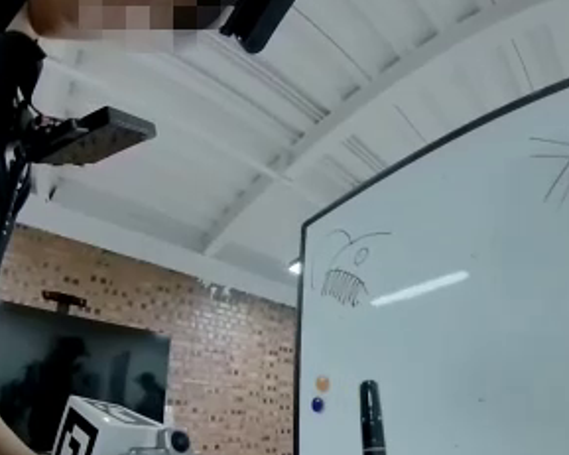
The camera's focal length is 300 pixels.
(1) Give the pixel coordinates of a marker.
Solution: (369,430)
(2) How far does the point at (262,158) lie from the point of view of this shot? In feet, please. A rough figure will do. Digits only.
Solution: 7
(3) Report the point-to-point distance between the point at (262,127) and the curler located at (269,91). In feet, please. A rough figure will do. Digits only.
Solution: Not in this picture.
